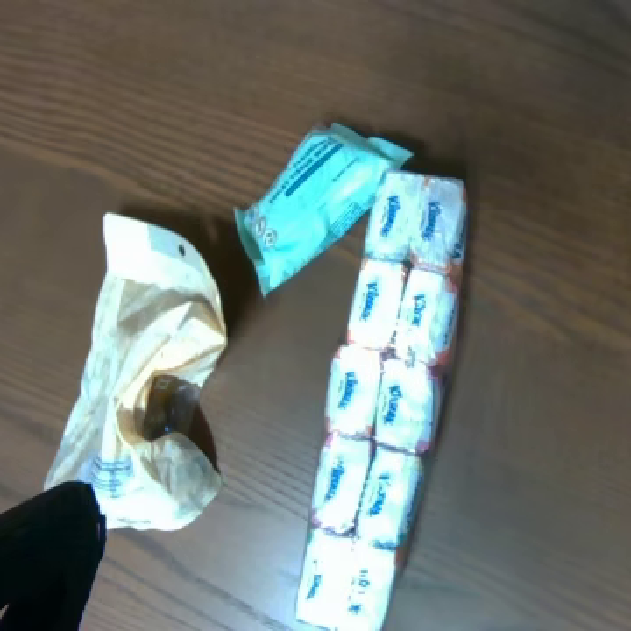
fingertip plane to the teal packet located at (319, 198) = 296 millimeters
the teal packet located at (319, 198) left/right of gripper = left
